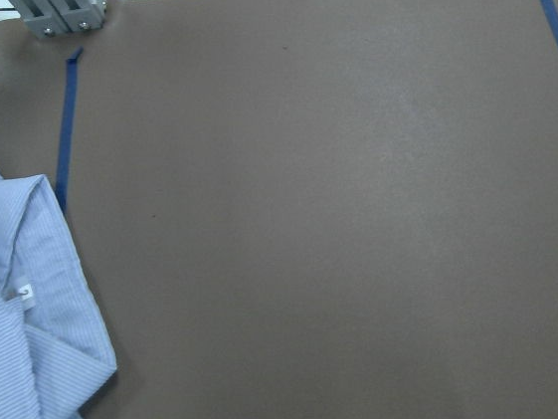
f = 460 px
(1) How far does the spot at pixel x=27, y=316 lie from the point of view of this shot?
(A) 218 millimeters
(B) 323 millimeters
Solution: (B)
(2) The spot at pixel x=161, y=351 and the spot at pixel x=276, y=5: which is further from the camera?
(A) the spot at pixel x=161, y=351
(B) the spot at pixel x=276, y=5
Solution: (B)
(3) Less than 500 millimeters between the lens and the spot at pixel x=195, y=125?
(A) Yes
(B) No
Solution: (A)
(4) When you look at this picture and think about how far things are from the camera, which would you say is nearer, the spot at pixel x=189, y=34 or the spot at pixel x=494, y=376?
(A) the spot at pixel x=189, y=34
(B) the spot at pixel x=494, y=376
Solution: (B)
